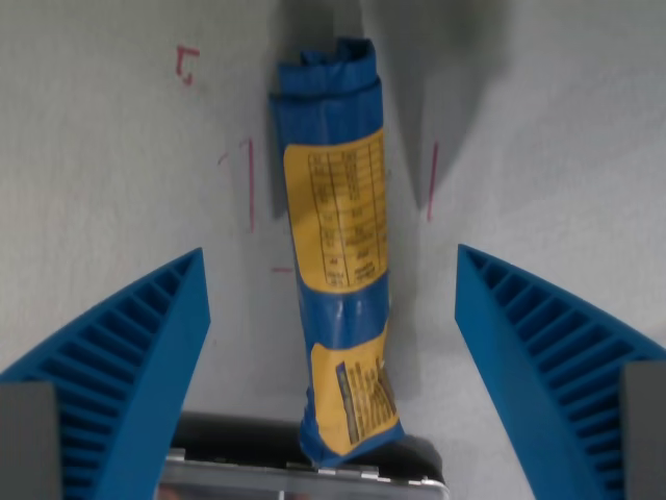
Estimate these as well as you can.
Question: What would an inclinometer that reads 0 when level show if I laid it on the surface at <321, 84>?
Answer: roughly 27°

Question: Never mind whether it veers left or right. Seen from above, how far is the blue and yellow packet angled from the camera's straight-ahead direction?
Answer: roughly 2°

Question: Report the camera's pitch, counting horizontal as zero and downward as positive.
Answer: roughly 66°

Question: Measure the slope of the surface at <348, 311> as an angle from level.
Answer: roughly 4°

